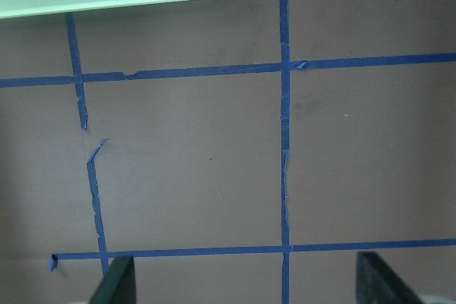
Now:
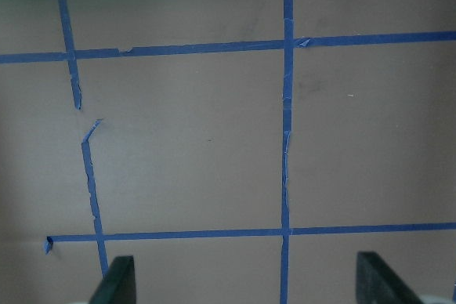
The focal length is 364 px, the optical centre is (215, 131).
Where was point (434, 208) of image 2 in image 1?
[431, 224]
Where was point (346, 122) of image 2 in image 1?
[343, 141]
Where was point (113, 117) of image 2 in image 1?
[117, 138]
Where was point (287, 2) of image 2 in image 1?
[284, 28]
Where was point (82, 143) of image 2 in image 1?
[88, 163]
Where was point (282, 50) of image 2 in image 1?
[279, 72]
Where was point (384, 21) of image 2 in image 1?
[376, 44]
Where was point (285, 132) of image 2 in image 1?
[283, 150]
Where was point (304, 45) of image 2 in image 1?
[300, 68]
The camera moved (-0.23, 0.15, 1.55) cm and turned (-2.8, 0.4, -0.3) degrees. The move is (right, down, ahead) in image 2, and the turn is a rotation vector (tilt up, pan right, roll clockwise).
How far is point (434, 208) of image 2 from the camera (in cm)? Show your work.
In image 1: (431, 224)
Lens distortion: small
Without the rotation = (431, 224) rotated by (2.8, -0.4, 0.3) degrees = (425, 206)
Parallax in x = 425 - 434 = -9 px, too small to triangulate
Depth ~ 45.8 cm
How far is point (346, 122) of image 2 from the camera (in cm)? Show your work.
In image 1: (343, 141)
Lens distortion: small
Without the rotation = (343, 141) rotated by (2.8, -0.4, 0.3) degrees = (340, 124)
Parallax in x = 340 - 346 = -6 px, too small to triangulate
Depth ~ 42.7 cm
